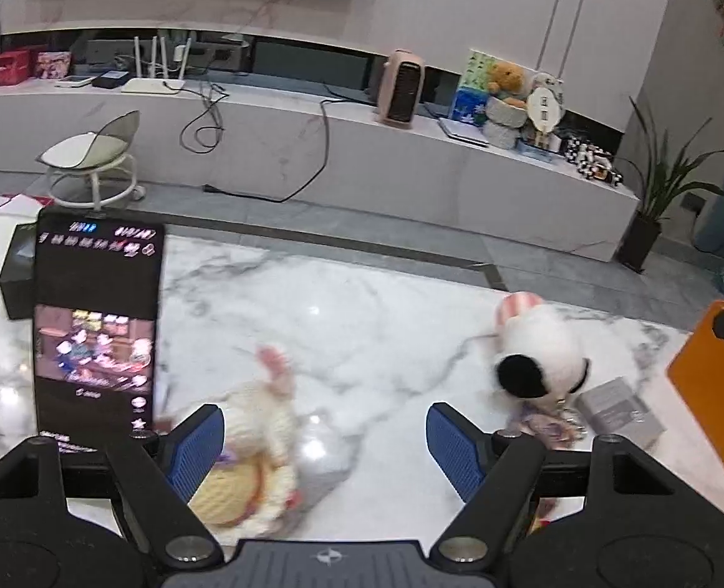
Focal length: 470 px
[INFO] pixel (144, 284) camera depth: 8.3 in
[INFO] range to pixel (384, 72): 53.7 in
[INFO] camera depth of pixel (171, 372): 13.3 in
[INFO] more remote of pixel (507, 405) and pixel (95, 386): pixel (507, 405)
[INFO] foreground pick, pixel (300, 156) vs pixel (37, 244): pixel (37, 244)
